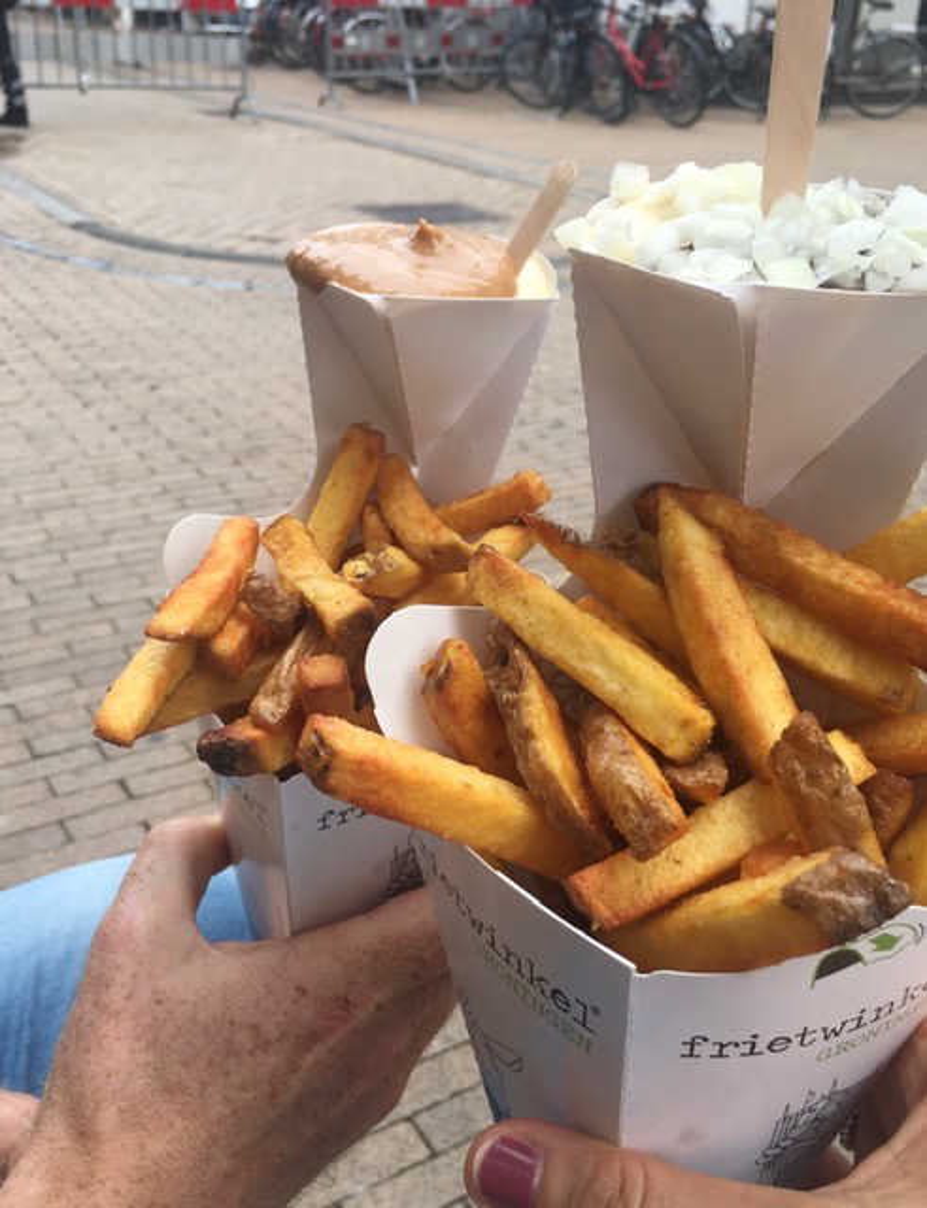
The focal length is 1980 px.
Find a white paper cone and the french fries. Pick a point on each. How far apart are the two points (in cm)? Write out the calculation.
White paper cone: at (423, 374), depth ≈ 62.1 cm
French fries: at (303, 606), depth ≈ 57.1 cm
Difference across the image ≈ 8.0 cm
Depth difference = 62.1 - 57.1 = 5.0 cm
Total distance = √(difference across the image² + depth difference²) = √(8.0² + 5.0²) = 9.4 cm
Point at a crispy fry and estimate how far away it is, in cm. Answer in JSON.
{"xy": [691, 852], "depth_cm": 47.4}
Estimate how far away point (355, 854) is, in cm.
58.4
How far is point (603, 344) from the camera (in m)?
0.559
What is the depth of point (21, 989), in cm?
66.6
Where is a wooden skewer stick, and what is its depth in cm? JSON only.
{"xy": [542, 212], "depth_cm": 60.5}
